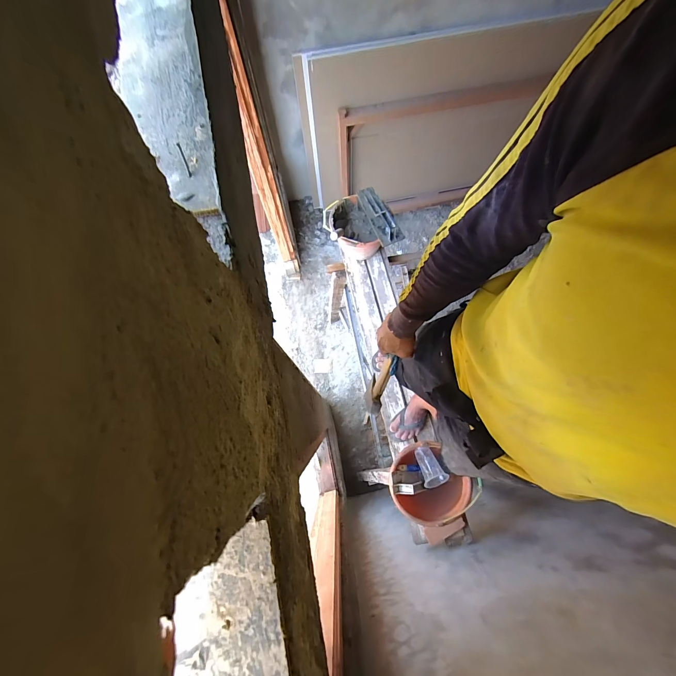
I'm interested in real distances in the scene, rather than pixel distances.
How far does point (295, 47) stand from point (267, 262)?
4.728 feet

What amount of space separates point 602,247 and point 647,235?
0.022 meters

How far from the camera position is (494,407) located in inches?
15.03

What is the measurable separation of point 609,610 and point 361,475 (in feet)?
4.904

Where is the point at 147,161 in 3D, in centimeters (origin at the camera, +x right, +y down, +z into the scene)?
(-9.1, -8.4, 14.6)

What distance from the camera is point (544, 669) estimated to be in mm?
633

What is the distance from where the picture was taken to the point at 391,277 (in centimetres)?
151.7

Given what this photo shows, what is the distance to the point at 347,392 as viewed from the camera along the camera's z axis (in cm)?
248.6

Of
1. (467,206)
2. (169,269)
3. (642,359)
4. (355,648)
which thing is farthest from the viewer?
(355,648)

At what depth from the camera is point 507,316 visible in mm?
352

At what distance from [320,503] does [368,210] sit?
1.421 metres

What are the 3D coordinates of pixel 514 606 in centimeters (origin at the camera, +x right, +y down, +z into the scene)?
(46.6, 70.8, 81.0)

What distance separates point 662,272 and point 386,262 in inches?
56.68

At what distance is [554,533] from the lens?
1.124 meters

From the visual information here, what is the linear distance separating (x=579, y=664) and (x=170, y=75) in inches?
46.85

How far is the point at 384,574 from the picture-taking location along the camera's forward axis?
44.14 inches

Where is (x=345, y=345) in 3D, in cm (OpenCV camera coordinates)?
(6.3, 6.3, 259.9)

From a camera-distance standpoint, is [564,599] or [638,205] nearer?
[638,205]

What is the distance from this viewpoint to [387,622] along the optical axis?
860 mm

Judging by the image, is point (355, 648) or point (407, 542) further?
point (407, 542)

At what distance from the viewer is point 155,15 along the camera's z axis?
1.075ft

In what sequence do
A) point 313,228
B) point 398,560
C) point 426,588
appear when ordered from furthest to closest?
point 313,228
point 398,560
point 426,588
